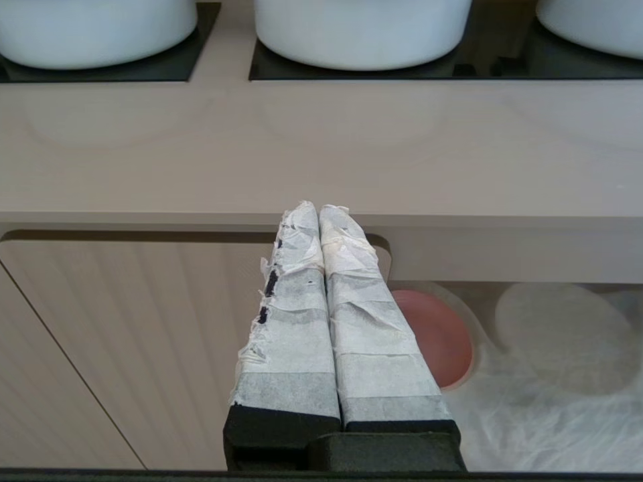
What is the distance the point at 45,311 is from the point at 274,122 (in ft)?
1.139

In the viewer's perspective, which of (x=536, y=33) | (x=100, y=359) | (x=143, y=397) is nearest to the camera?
(x=100, y=359)

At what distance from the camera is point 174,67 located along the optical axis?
60.0 cm

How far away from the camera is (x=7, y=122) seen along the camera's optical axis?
0.496m

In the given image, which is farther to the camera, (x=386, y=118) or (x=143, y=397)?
(x=143, y=397)

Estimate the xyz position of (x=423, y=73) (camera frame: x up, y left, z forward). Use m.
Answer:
(0.225, -0.136, 0.601)

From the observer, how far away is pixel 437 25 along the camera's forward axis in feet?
1.885

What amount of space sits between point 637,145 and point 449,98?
202mm

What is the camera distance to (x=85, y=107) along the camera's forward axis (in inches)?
20.57

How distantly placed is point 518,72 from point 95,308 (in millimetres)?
621

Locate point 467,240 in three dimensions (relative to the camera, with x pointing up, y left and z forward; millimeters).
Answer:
(1, -136, 422)

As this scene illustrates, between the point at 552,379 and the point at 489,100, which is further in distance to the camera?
the point at 552,379

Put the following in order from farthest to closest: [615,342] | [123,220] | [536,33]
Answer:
[615,342], [536,33], [123,220]

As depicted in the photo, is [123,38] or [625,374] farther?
[625,374]

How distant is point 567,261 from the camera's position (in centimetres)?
44.7

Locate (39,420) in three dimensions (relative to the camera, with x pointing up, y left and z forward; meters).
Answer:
(-0.307, 0.482, 0.697)

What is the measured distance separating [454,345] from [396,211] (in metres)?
0.476

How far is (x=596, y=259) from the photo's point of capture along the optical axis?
17.56 inches

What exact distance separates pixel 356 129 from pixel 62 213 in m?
0.316

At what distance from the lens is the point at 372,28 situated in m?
0.549

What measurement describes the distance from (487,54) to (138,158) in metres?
0.514

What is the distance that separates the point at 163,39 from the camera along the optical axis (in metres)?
0.609

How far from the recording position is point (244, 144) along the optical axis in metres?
0.466
